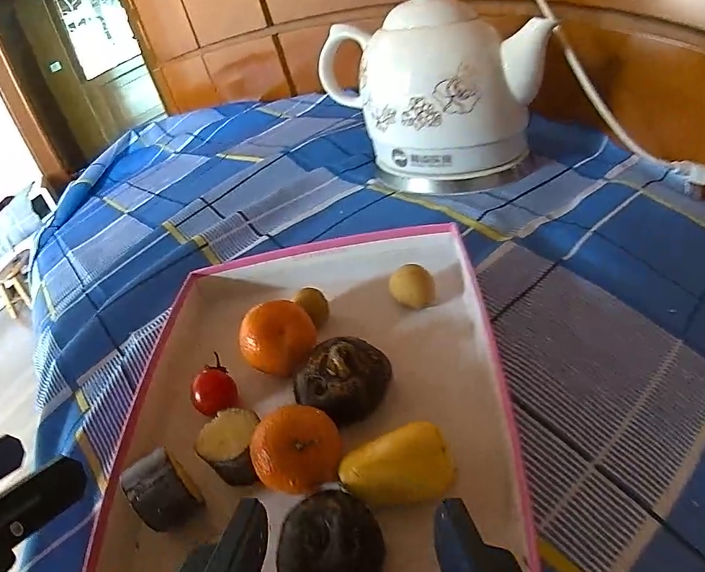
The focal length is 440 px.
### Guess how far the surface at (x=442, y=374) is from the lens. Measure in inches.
8.6 inches.

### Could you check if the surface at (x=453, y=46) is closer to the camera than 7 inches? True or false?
False.

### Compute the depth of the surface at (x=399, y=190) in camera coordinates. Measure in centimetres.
39.8 centimetres.

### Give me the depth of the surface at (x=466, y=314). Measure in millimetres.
247 millimetres.

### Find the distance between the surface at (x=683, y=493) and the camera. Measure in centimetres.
14.3 centimetres.

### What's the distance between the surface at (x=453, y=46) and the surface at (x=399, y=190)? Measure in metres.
0.143 metres.

